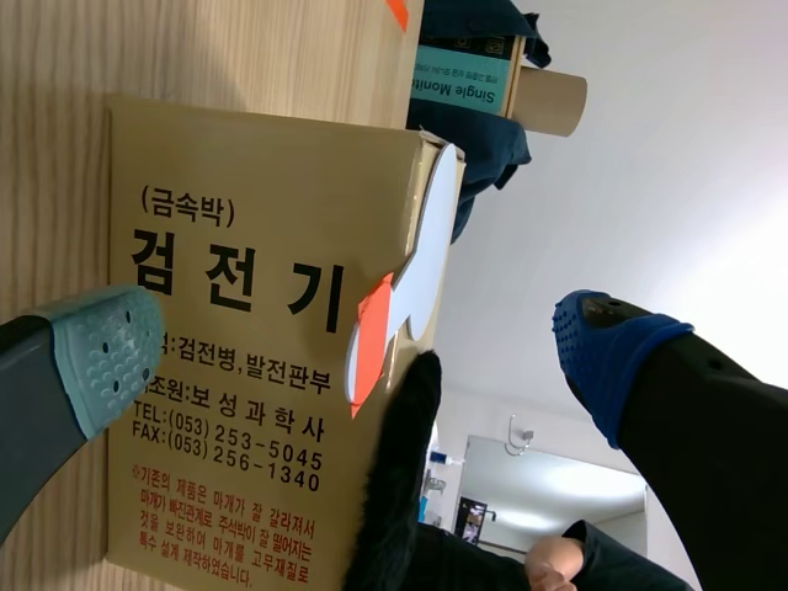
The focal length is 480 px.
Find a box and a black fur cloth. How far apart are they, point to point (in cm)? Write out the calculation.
Box: at (461, 73), depth: about 58.8 cm
Black fur cloth: at (387, 534), depth: about 14.7 cm
Difference across the image: about 35.3 cm
Depth difference = 58.8 - 14.7 = 44.1 cm
Straight-line distance = sqrt(difference across the image^2 + depth difference^2) = sqrt(35.3^2 + 44.1^2) = 56.5 cm
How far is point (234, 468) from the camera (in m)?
0.161
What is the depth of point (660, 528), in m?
2.155
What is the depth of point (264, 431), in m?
0.155
